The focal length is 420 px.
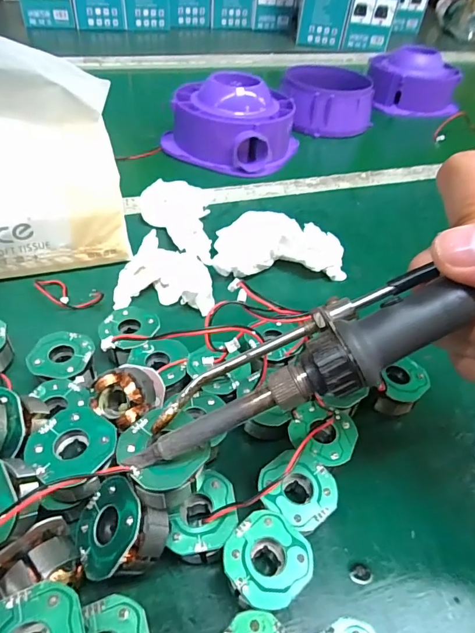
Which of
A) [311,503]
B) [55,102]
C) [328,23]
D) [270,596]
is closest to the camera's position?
[270,596]

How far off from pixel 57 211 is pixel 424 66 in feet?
1.993

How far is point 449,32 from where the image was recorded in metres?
1.058

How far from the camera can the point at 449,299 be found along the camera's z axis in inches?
4.81

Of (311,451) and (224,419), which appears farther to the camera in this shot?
(311,451)

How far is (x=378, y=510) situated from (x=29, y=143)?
0.896ft

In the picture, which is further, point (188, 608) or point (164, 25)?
point (164, 25)

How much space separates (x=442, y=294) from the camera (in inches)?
4.85

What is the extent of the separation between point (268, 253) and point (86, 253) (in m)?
0.126

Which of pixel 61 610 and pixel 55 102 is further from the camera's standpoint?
pixel 55 102

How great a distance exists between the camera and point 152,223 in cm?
33.2

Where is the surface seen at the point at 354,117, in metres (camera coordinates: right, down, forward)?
(0.146, -0.248, 0.524)

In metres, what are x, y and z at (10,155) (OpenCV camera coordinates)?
(-0.131, -0.093, 0.242)

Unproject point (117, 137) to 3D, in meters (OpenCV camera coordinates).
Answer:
(-0.259, -0.389, 0.912)

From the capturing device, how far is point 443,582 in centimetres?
17.2

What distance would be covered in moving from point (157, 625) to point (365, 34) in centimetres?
100.3

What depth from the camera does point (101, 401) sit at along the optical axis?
0.190 meters

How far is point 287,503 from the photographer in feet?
0.556

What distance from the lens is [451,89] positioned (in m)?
0.607

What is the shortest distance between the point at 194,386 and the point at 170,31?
3.046ft

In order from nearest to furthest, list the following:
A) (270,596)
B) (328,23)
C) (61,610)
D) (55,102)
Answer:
(61,610) < (270,596) < (55,102) < (328,23)

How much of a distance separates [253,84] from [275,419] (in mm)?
379

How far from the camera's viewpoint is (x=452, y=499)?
0.651ft
